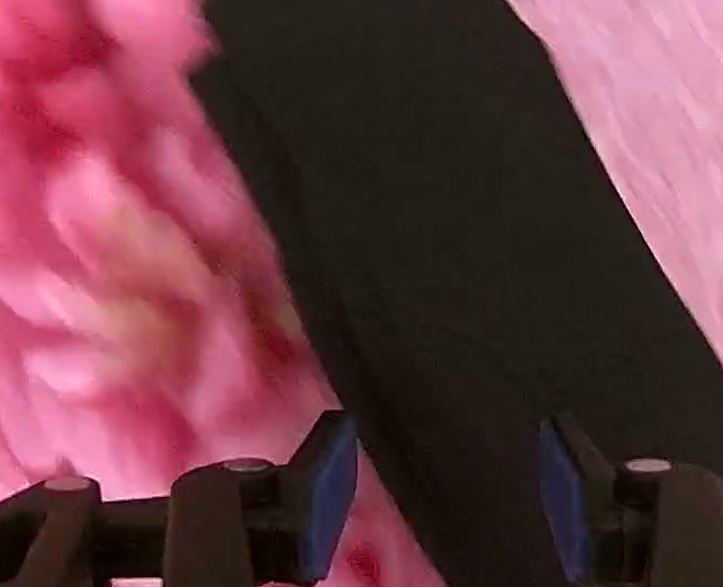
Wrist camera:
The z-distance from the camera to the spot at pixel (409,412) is 0.181 meters.
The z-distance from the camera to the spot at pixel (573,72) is 0.352 meters.
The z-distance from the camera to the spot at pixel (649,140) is 0.406 meters.
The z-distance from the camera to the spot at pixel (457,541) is 0.176 meters.
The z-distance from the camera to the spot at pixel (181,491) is 0.096 meters.
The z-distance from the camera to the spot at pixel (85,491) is 0.096 meters.
